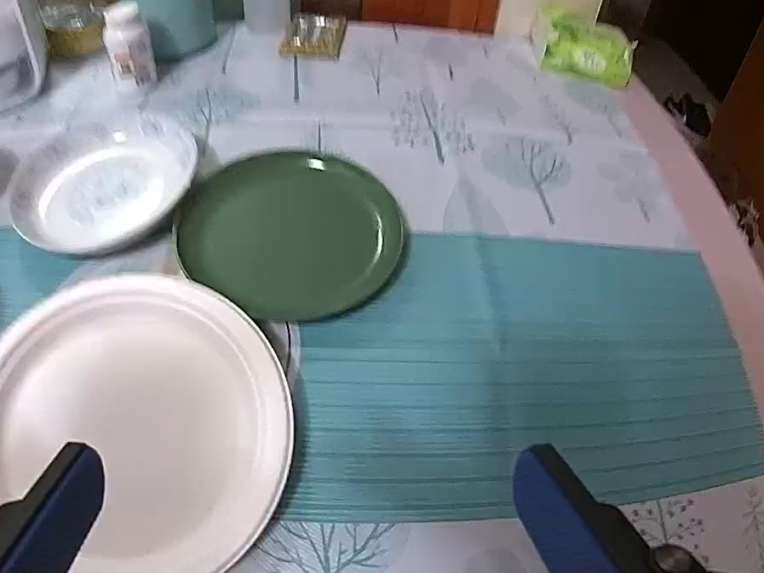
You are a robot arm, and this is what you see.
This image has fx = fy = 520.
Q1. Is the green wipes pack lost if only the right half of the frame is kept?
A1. No

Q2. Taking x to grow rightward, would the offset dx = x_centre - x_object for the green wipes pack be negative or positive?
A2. Negative

